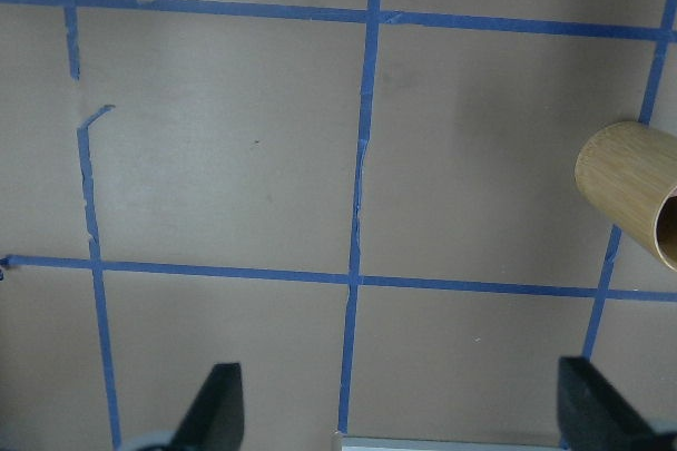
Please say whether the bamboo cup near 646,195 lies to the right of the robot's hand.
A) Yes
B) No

A

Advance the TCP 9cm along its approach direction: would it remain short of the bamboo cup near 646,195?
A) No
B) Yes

B

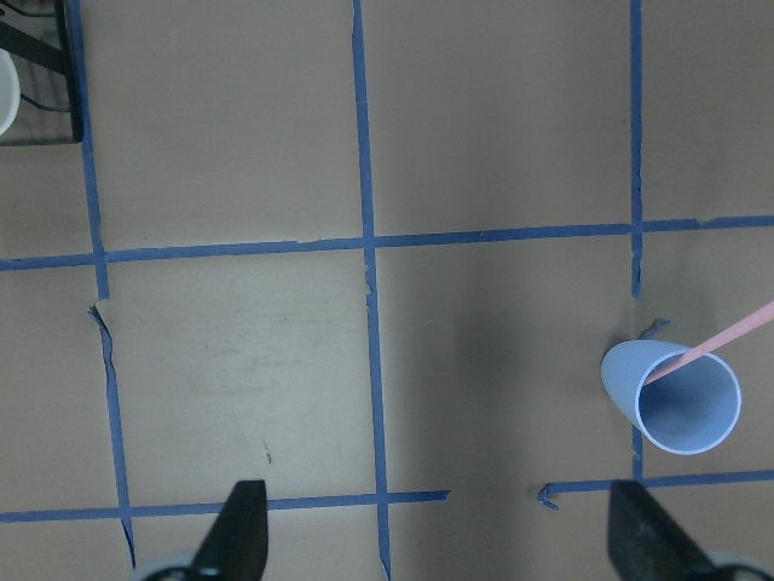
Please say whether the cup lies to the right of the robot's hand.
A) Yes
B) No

A

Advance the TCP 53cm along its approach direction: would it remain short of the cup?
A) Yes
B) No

B

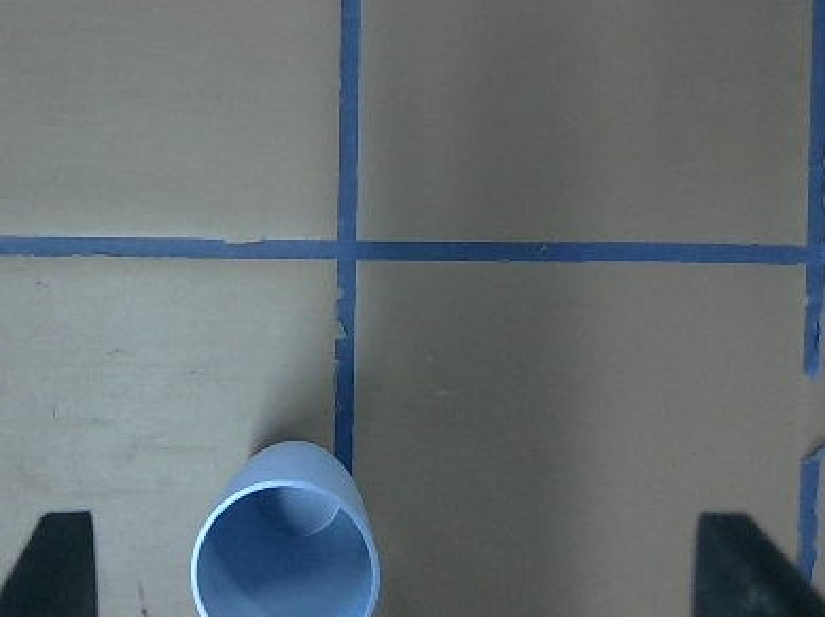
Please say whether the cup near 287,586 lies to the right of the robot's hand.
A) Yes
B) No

B

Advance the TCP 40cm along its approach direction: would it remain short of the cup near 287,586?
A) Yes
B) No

B

